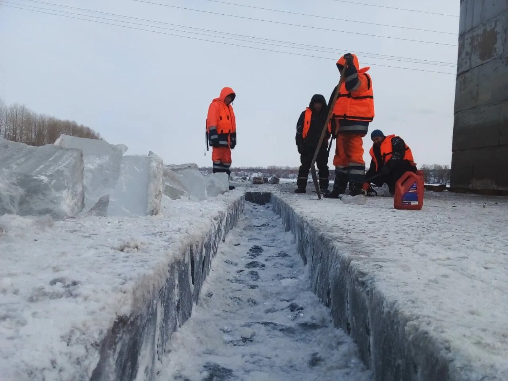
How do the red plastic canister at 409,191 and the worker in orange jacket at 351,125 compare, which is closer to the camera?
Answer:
The red plastic canister.
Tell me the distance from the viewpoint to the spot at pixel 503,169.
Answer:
6.43 meters.
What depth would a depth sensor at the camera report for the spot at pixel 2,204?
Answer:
2.57 meters.
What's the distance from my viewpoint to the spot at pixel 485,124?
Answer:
6.84 meters.
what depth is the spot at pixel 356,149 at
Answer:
5.02 meters.
